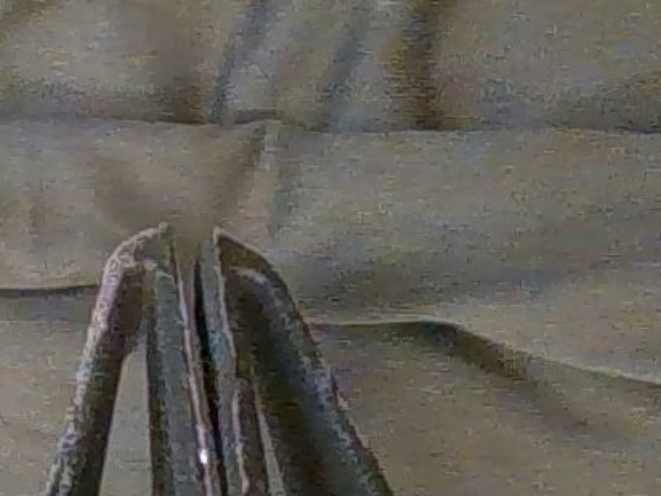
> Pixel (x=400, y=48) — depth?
143 mm
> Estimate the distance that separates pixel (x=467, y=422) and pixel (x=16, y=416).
68 mm
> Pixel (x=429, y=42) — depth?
144 mm
